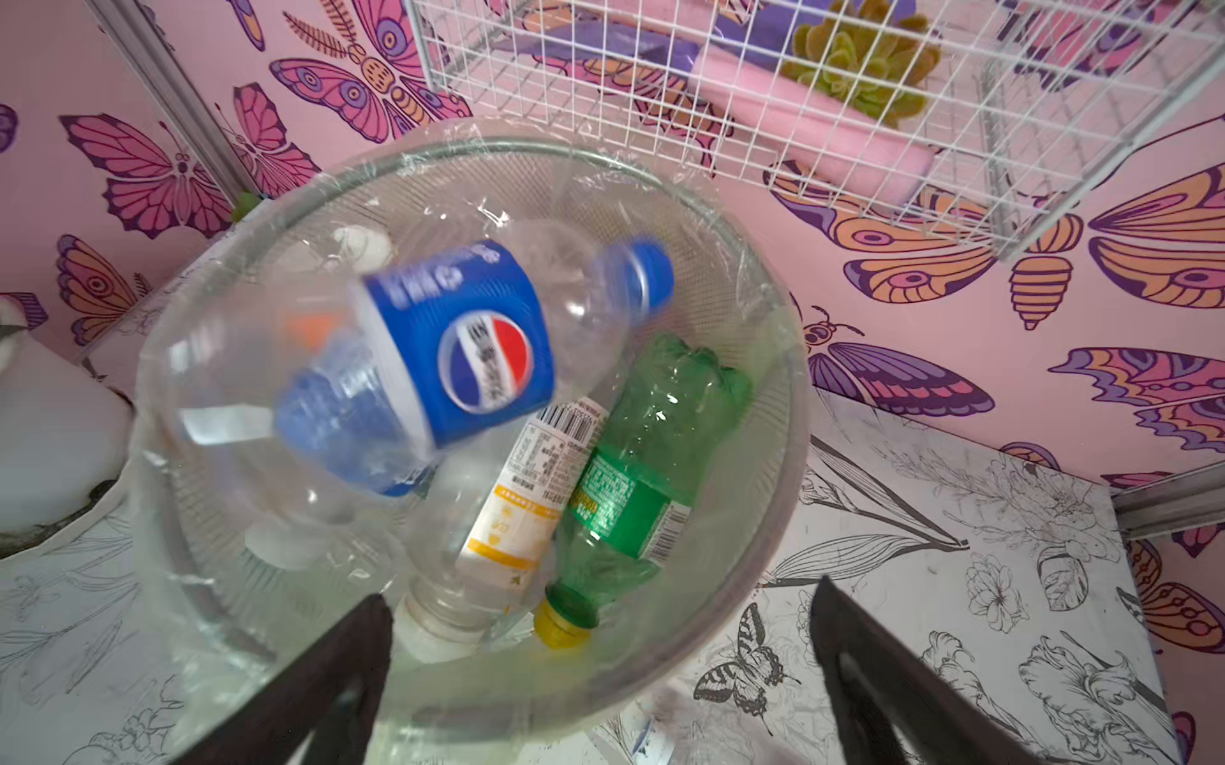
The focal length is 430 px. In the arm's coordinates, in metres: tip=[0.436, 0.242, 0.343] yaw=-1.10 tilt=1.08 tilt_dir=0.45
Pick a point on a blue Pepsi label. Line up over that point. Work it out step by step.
Blue Pepsi label: pixel (464, 357)
Spot straight below the gripper: (586, 680)
Gap right in the picture ≈ -0.054 m
Gap up in the picture ≈ 0.090 m
Picture right, in the arm's axes = (cos(yaw), sin(yaw)) = (cos(-1.10), sin(-1.10)) = (0.454, -0.891)
Picture up, in the arm's axes = (-sin(yaw), cos(yaw)) = (0.891, 0.454)
Move = gap right × picture right + gap up × picture up = -0.054 × (0.454, -0.891) + 0.090 × (0.891, 0.454) = (0.056, 0.089) m
Target = tip + move = (0.436, 0.242) + (0.056, 0.089) = (0.492, 0.331) m
Length of the move = √(0.056² + 0.089²) = 0.105 m
Already lined up (within 0.02 m)? 0.105 ≥ 0.02, so no
